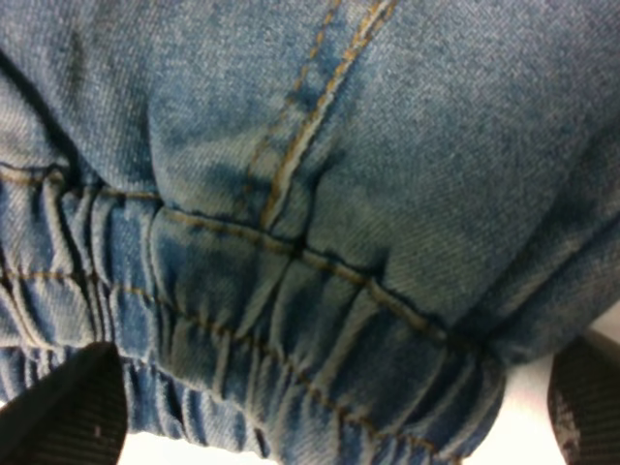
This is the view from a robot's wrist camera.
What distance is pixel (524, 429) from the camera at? Roughly 11.7 centimetres.
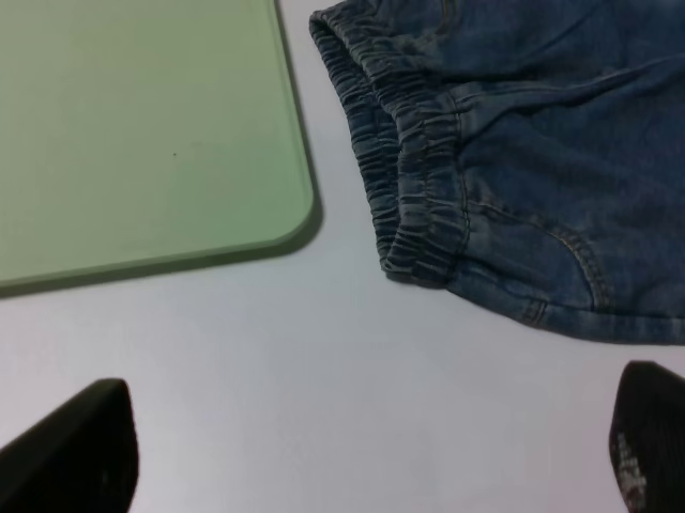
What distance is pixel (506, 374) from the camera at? Roughly 35.9 centimetres.
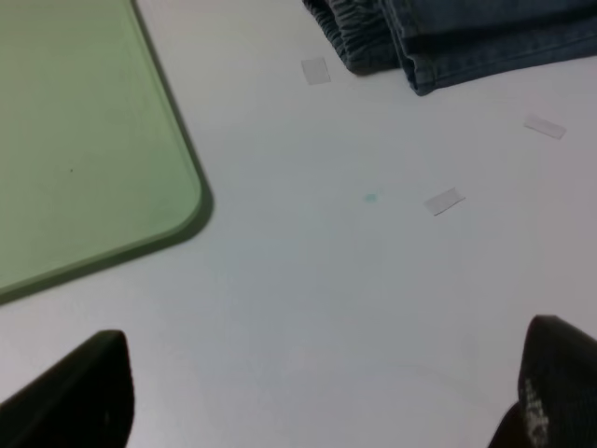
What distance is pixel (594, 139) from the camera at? Roughly 42.5 centimetres.
